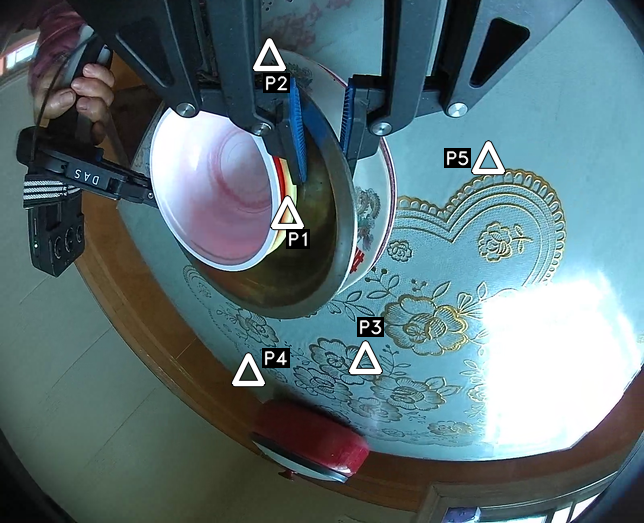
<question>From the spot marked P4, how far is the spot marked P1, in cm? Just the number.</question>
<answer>55.2</answer>
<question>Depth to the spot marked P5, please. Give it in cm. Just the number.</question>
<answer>12.8</answer>
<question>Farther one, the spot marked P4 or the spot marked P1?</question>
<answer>spot marked P4</answer>
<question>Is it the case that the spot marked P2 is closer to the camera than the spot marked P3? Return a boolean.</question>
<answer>True</answer>
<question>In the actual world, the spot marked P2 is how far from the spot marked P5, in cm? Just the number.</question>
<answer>15.2</answer>
